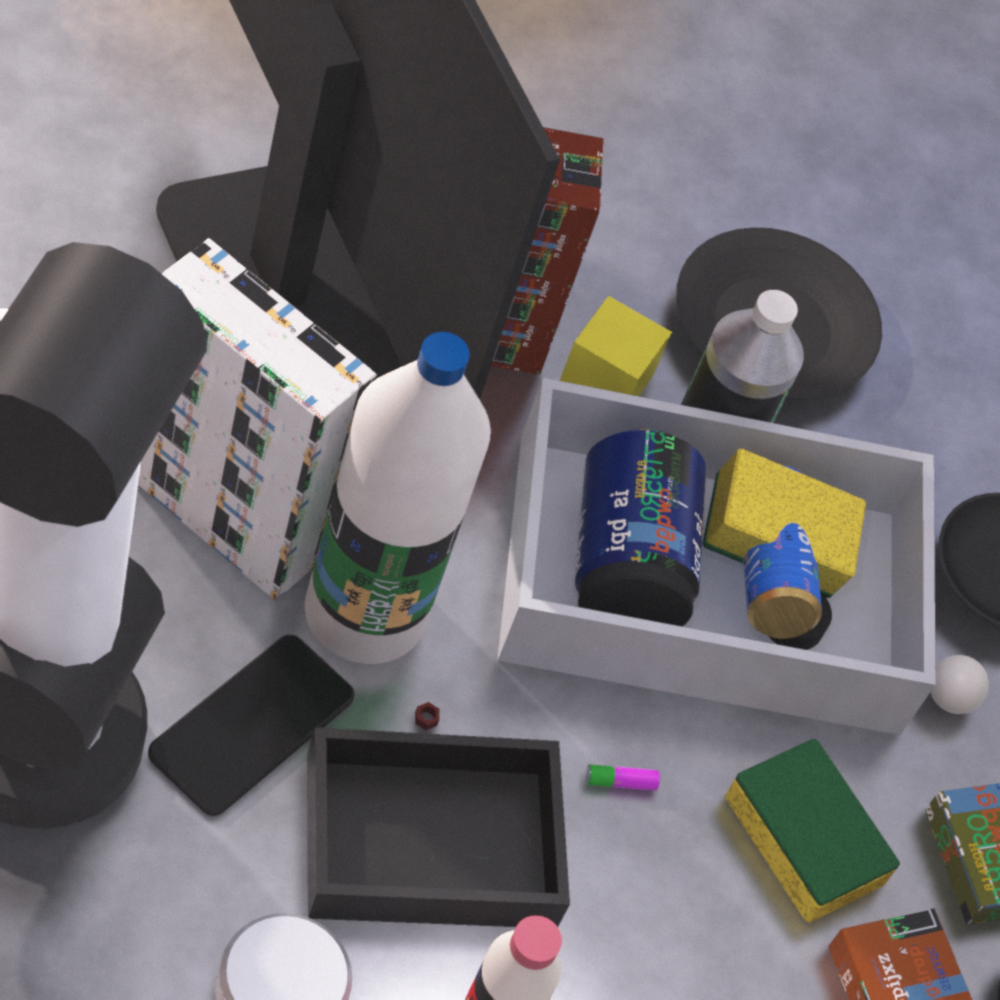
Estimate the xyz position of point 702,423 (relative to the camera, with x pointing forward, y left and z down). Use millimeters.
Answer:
(1897, -150, -57)

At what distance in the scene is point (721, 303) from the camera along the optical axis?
80.78 inches

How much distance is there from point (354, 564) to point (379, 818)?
17.5 centimetres

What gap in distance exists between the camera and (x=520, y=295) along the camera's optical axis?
6.237ft

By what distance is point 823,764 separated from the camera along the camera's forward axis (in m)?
1.797

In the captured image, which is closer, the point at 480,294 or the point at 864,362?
the point at 480,294

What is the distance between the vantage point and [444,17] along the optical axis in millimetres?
1598

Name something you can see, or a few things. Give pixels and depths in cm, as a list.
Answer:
- monitor (387,174): 174.7 cm
- plate (797,270): 208.0 cm

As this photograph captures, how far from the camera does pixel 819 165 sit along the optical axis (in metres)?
2.163

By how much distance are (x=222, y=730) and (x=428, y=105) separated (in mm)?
445

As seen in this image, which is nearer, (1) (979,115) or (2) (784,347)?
(2) (784,347)

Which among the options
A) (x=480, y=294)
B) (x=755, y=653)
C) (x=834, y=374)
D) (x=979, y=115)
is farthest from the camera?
(x=979, y=115)

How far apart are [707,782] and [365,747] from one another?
0.250m

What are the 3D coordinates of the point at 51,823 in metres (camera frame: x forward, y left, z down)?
(1.680, 0.294, 0.212)

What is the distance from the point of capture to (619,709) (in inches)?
71.98

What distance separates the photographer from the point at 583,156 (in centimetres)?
184.2

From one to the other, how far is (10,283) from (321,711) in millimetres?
424

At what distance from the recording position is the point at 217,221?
1986 millimetres
